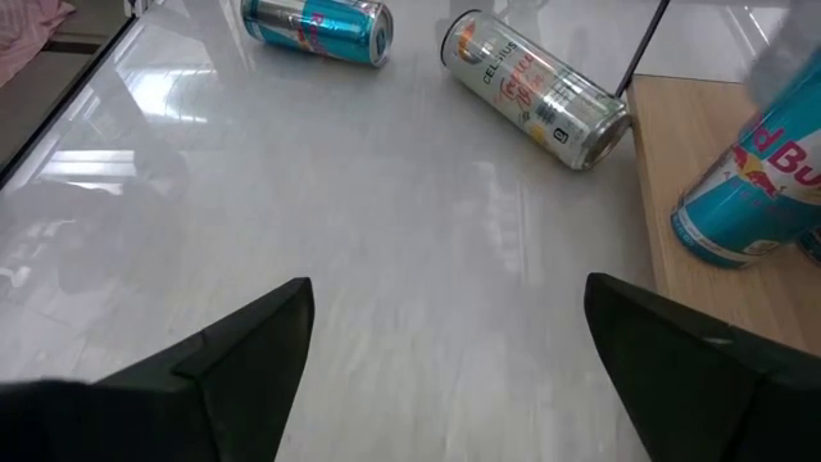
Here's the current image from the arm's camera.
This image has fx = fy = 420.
Question: Is the gripper to the right or left of the wooden board located at (690, 113) in the image?
Answer: left

Question: Compared to the blue Red Bull can located at (751, 205), which way vertically is the wooden board located at (690, 113) in the image, down or up?
Answer: up

Question: Would moving the gripper left take it away from the blue Red Bull can located at (751, 205)?
Answer: yep

Question: With respect to the wooden board located at (690, 113), where is the blue Red Bull can located at (751, 205) in depth from the camera: closer or farther?
Answer: closer

